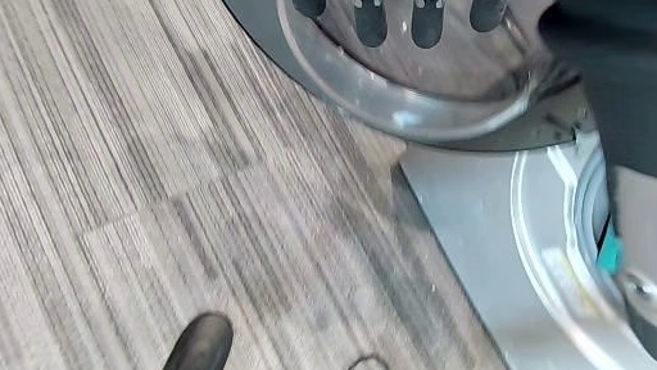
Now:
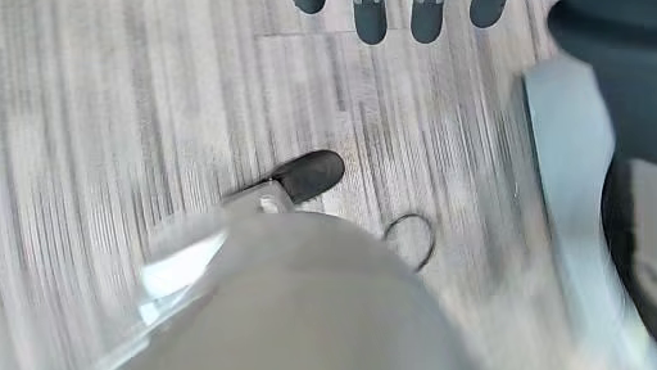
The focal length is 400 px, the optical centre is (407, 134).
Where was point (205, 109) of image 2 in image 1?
[29, 351]
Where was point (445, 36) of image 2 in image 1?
[310, 153]
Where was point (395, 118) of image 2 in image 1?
[280, 262]
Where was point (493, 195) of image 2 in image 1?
[412, 299]
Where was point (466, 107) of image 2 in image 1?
[354, 217]
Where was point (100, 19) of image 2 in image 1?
out of view
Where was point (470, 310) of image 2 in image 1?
out of view
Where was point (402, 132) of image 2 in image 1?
[292, 274]
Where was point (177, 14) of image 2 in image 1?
out of view
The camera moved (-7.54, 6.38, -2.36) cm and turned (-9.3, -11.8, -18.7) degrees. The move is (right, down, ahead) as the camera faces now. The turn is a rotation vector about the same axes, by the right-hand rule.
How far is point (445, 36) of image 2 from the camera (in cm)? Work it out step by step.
Match in image 1: (310, 153)
Lens distortion: small
With the camera's turn undone = (310, 153) rotated by (9.3, 11.8, 18.7) degrees = (402, 71)
Parallax in x = 402 - 445 = -43 px
Pixels from centre = 402 - 407 = -5 px
Depth = (focal length × move right - pixels from centre × move ahead) / parallax = (400 × (-7.54) - (-5) × (-2.36)) / (-43) = (-3016 - 11.8) / (-43) = -3027.8 / (-43) = 70.4 cm
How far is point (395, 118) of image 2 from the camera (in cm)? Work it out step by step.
Match in image 1: (280, 262)
Lens distortion: small
With the camera's turn undone = (280, 262) rotated by (9.3, 11.8, 18.7) degrees = (346, 159)
Parallax in x = 346 - 395 = -49 px
Pixels from centre = 346 - 407 = -61 px
Depth = (focal length × move right - pixels from centre × move ahead) / parallax = (400 × (-7.54) - (-61) × (-2.36)) / (-49) = (-3016 - 143.96) / (-49) = -3159.96 / (-49) = 64.5 cm
